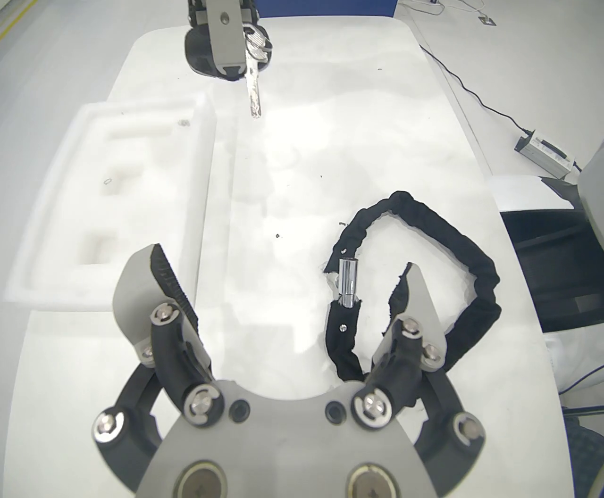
For this image, determine the depth of the surface at (476, 262).
around 23 cm
Of the surface at (233, 388) and the surface at (477, 278), which is a longer way from the camera?
the surface at (477, 278)
Distance of the surface at (465, 315) relative to the surface at (230, 149)?
around 36 cm
